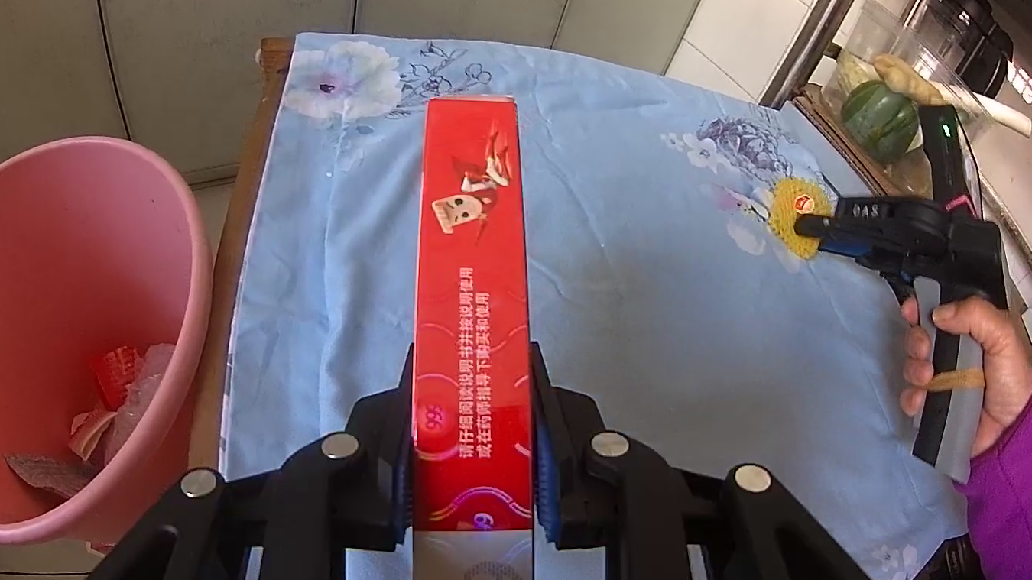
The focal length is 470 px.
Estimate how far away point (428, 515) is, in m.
0.079
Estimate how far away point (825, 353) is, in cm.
24.3
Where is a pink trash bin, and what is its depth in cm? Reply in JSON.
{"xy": [78, 250], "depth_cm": 23.2}
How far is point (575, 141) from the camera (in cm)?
31.3
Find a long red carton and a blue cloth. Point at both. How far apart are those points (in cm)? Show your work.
Long red carton: pixel (472, 484), depth: about 8.2 cm
Blue cloth: pixel (715, 347), depth: about 22.8 cm
Offset in the image plane: about 13.1 cm
Depth offset = 22.8 - 8.2 = 14.6 cm
Distance = sqrt(offset in the image plane^2 + depth offset^2) = sqrt(13.1^2 + 14.6^2) = 19.6 cm
